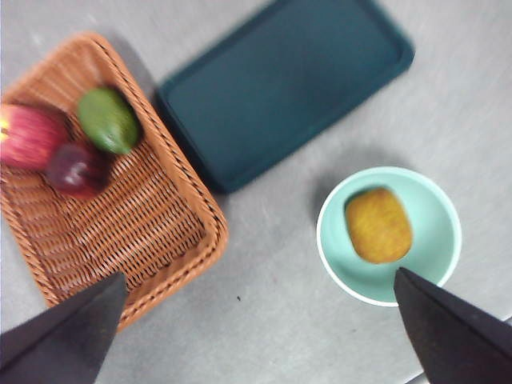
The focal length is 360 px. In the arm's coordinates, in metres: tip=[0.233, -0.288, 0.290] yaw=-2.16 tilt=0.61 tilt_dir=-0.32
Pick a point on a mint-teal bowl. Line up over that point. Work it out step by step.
Mint-teal bowl: at (438, 210)
Going straight down, the gripper lands at: (311, 277)
Error right in the image ~ 0.121 m
Error up in the image ~ 0.059 m
Image right, in the arm's axes = (cos(yaw), sin(yaw)) = (cos(-2.16), sin(-2.16)) = (-0.556, -0.831)
Image up, in the arm's axes = (-sin(yaw), cos(yaw)) = (0.831, -0.556)
Move = error right * image right + error up * image up = 0.121 * (-0.556, -0.831) + 0.059 * (0.831, -0.556) = (-0.018, -0.133) m
New position = tip + move = (0.233, -0.288) + (-0.018, -0.133) = (0.215, -0.421) m
Length of the move = sqrt((-0.018)**2 + (-0.133)**2) = 0.134 m
Lined up to begin with (within 0.02 m)? 0.134 >= 0.02, so no
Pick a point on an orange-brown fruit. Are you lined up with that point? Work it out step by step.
Orange-brown fruit: at (378, 226)
Going straight down, the gripper lands at: (311, 277)
Error right in the image ~ 0.065 m
Error up in the image ~ 0.046 m
Image right, in the arm's axes = (cos(yaw), sin(yaw)) = (cos(-2.16), sin(-2.16)) = (-0.556, -0.831)
Image up, in the arm's axes = (-sin(yaw), cos(yaw)) = (0.831, -0.556)
Move = error right * image right + error up * image up = 0.065 * (-0.556, -0.831) + 0.046 * (0.831, -0.556) = (0.002, -0.080) m
New position = tip + move = (0.233, -0.288) + (0.002, -0.080) = (0.235, -0.368) m
Length of the move = sqrt(0.002**2 + (-0.080)**2) = 0.080 m
Lined up (within 0.02 m)? 0.080 >= 0.02, so no
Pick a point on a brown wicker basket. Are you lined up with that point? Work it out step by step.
Brown wicker basket: at (151, 232)
Going straight down, the gripper lands at: (311, 277)
Error right in the image ~ -0.176 m
Error up in the image ~ 0.052 m
Image right, in the arm's axes = (cos(yaw), sin(yaw)) = (cos(-2.16), sin(-2.16)) = (-0.556, -0.831)
Image up, in the arm's axes = (-sin(yaw), cos(yaw)) = (0.831, -0.556)
Move = error right * image right + error up * image up = -0.176 * (-0.556, -0.831) + 0.052 * (0.831, -0.556) = (0.141, 0.117) m
New position = tip + move = (0.233, -0.288) + (0.141, 0.117) = (0.374, -0.171) m
Length of the move = sqrt(0.141**2 + 0.117**2) = 0.183 m
Lined up (within 0.02 m)? 0.183 >= 0.02, so no
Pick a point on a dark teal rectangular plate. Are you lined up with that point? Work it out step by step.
Dark teal rectangular plate: at (288, 89)
Going straight down, the gripper lands at: (311, 277)
Error right in the image ~ -0.017 m
Error up in the image ~ 0.207 m
Image right, in the arm's axes = (cos(yaw), sin(yaw)) = (cos(-2.16), sin(-2.16)) = (-0.556, -0.831)
Image up, in the arm's axes = (-sin(yaw), cos(yaw)) = (0.831, -0.556)
Move = error right * image right + error up * image up = -0.017 * (-0.556, -0.831) + 0.207 * (0.831, -0.556) = (0.181, -0.101) m
New position = tip + move = (0.233, -0.288) + (0.181, -0.101) = (0.414, -0.389) m
Length of the move = sqrt(0.181**2 + (-0.101)**2) = 0.207 m
Lined up (within 0.02 m)? 0.207 >= 0.02, so no
